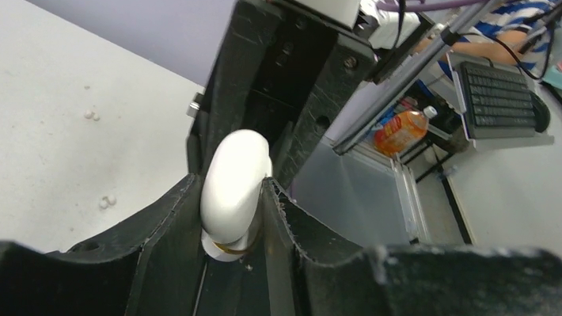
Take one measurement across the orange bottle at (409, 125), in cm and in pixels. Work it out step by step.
True size ≈ 20.7 cm
Edge pixels: (377, 149), (434, 109)
Size in pixels = √((434 − 377)² + (149 − 109)²) = 70 px
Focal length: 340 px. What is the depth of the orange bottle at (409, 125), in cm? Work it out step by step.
Distance = focal length × true size / size in pixels = 340 × 20.7 / 70 = 100.5 cm
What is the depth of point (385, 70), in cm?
52.3
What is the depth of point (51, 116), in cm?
64.3
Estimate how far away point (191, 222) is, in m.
0.122
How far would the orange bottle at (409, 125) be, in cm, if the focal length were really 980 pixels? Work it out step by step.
Distance = focal length × true size / size in pixels = 980 × 20.7 / 70 = 289.8 cm
